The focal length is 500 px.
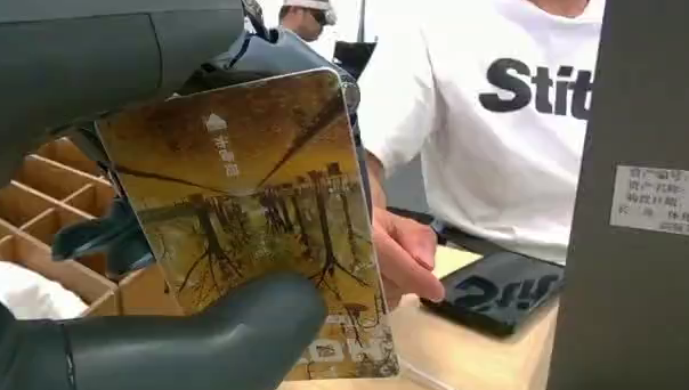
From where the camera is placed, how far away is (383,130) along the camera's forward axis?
27.21 inches

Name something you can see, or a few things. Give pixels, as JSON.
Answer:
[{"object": "gold-brown printed card", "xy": [254, 210]}]

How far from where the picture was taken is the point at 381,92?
70.6 centimetres

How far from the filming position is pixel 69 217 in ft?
0.888

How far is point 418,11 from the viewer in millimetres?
756

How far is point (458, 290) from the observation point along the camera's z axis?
0.436 m

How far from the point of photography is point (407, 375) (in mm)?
330

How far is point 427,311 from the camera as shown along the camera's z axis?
42.1 cm
